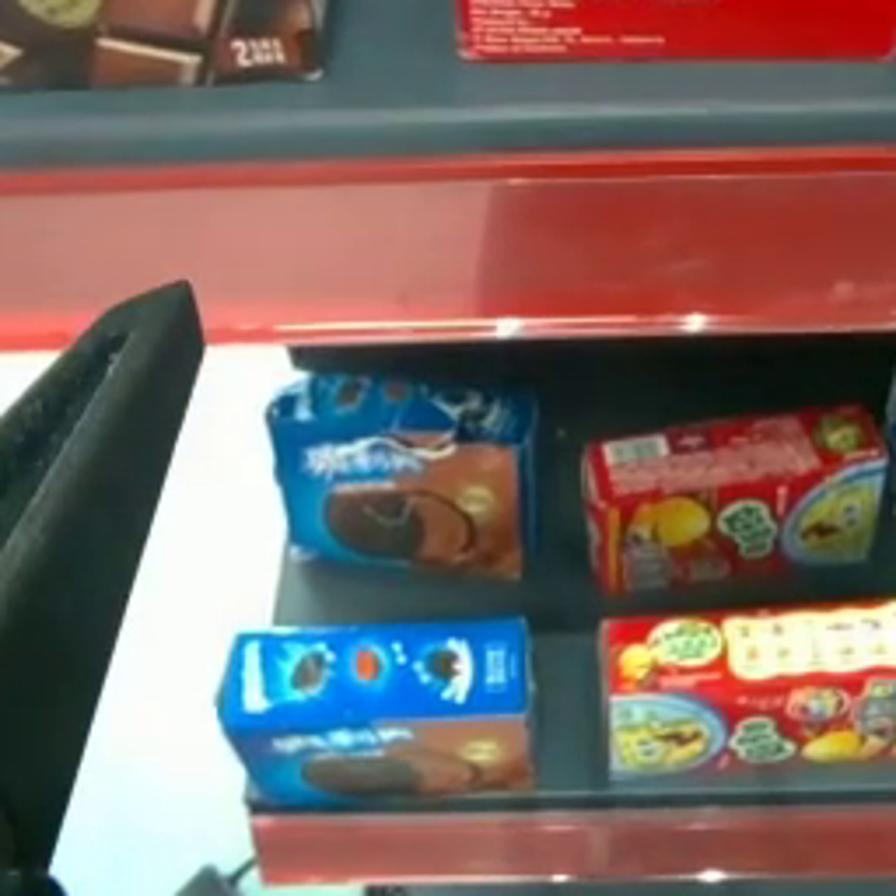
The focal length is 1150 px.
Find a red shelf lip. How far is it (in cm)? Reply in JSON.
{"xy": [698, 229], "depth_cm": 21.9}
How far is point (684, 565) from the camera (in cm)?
54.7
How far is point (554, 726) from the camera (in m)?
0.517
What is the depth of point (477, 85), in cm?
21.9
